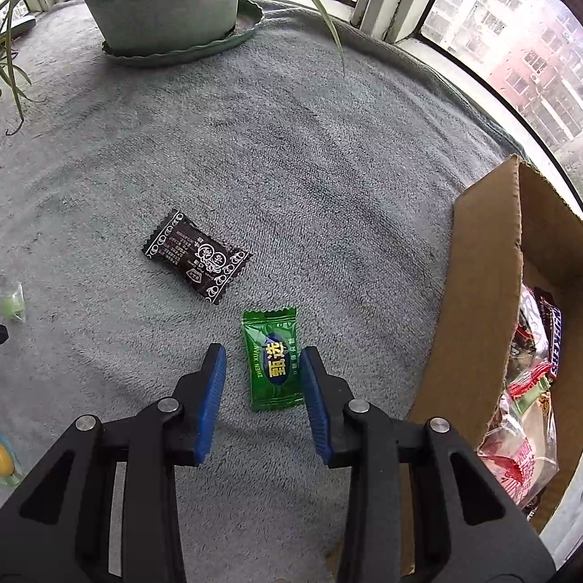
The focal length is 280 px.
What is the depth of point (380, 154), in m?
0.15
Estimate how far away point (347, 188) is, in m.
0.14
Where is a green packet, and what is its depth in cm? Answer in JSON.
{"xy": [271, 343], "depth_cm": 12.2}
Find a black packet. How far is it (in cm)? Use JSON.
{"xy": [209, 266], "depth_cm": 12.3}
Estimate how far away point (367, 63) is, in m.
0.17
